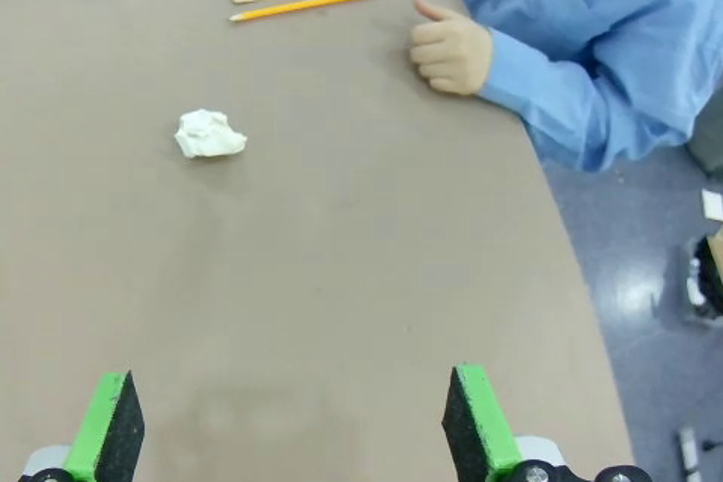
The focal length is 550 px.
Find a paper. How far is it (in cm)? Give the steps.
Pixel: (205, 136)
Endpoints: (175, 134), (233, 131)
Span in pixels = √((233 - 175)² + (134 - 131)²) = 58 px
Physical span ≈ 5.5 cm
Depth = focal length · physical span / span in pixels = 550 · 5.5 / 58 = 52.2 cm
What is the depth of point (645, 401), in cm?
143.1
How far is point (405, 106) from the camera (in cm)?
55.7
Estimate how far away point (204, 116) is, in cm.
50.3
